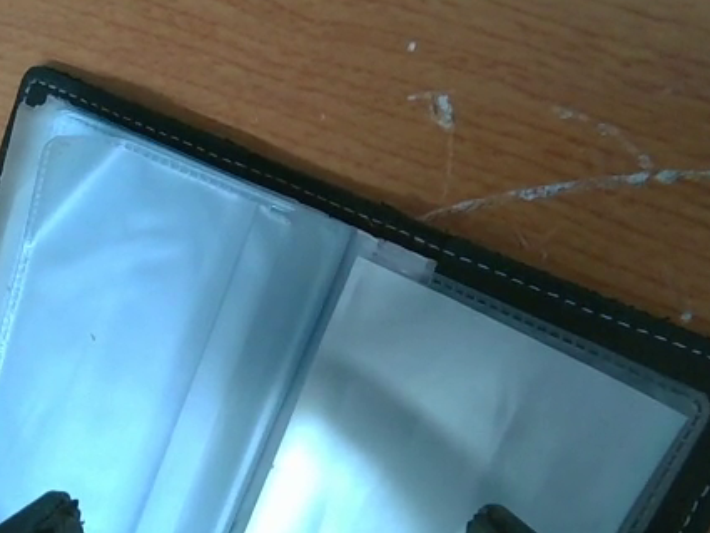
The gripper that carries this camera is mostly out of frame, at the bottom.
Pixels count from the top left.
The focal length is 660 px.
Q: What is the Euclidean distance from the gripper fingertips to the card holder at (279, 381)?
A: The gap between the jaw tips and the card holder at (279, 381) is about 0.035 m.
